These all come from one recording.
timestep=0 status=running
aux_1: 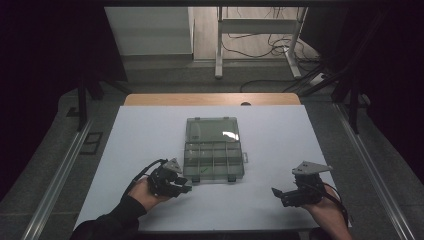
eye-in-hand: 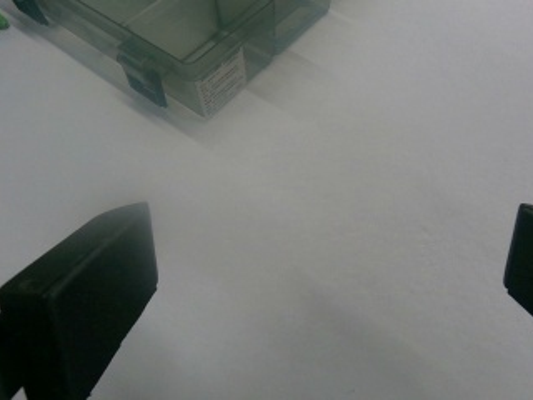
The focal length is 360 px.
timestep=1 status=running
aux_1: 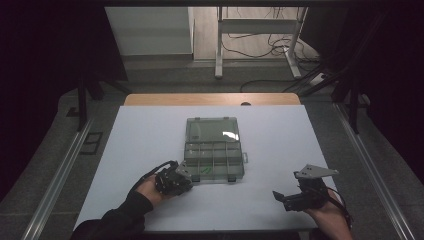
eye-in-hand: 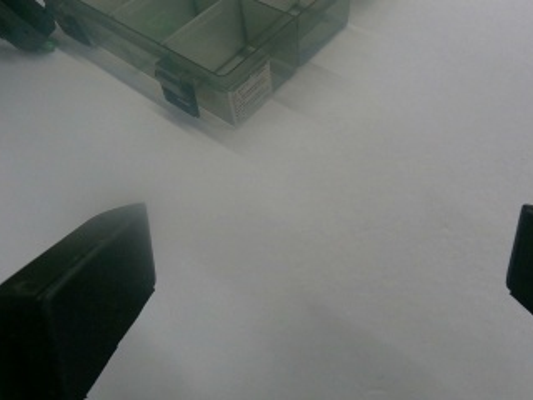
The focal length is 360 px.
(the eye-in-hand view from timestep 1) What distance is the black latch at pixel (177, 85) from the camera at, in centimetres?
21.2 centimetres
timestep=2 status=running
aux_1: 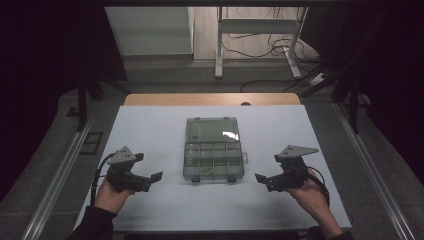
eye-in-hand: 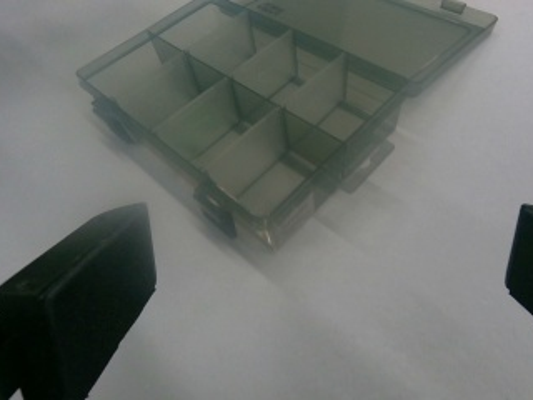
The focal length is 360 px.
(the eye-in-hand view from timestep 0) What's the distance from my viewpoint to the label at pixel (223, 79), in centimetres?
19.6 centimetres
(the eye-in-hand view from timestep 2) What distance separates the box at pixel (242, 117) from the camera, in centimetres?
26.7 centimetres
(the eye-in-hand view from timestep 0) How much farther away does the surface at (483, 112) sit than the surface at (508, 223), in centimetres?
3.2 centimetres
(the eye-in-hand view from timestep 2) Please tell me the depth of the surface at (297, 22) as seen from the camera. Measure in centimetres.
33.0 centimetres
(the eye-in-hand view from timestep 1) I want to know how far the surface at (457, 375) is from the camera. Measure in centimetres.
14.9 centimetres
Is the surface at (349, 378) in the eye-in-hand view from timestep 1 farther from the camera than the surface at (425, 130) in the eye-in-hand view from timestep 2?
Nope
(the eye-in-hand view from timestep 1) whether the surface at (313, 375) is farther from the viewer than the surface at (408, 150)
Nope
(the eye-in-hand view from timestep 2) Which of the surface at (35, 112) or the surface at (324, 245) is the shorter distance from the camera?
The surface at (324, 245)
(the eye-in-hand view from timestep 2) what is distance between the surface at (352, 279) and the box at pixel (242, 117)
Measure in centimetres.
14.1 centimetres
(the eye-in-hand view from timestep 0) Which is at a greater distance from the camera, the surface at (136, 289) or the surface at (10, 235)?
The surface at (10, 235)
